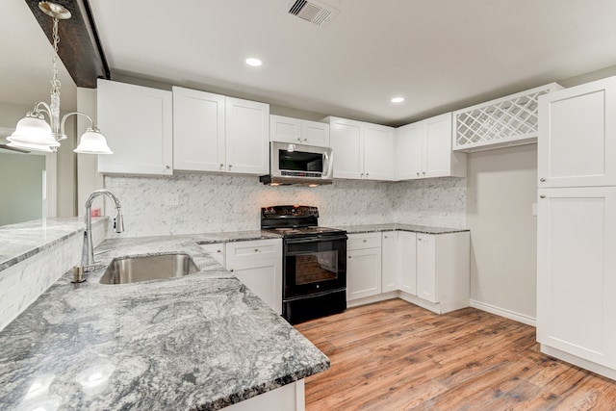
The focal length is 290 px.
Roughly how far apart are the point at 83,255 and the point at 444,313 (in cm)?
340

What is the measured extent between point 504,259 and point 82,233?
12.7 feet

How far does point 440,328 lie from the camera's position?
2896mm

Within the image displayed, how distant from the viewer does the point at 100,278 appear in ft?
4.46

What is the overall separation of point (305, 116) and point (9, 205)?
5.34m

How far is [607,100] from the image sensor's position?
2031mm

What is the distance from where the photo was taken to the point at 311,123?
3430 millimetres

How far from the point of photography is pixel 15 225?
5.67ft

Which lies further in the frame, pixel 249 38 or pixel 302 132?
pixel 302 132

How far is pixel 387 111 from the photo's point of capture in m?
3.71

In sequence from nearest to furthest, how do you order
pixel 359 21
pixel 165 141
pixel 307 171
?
pixel 359 21 → pixel 165 141 → pixel 307 171

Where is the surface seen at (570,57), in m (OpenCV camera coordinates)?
(2.10, -1.18, 2.29)

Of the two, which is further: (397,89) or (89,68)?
(397,89)

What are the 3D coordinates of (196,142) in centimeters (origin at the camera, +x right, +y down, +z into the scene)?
(-108, -61, 279)

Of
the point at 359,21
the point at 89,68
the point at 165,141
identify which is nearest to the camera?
the point at 359,21

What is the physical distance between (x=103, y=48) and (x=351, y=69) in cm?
200

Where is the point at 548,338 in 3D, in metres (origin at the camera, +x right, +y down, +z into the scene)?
(1.96, 1.09, 2.34)

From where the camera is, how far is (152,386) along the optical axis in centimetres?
57

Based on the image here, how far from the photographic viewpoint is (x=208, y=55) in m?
2.32

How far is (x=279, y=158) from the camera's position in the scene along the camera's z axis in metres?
3.16

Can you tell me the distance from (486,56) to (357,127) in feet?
5.57

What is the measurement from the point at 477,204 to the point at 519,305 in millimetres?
1169

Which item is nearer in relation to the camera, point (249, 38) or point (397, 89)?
point (249, 38)
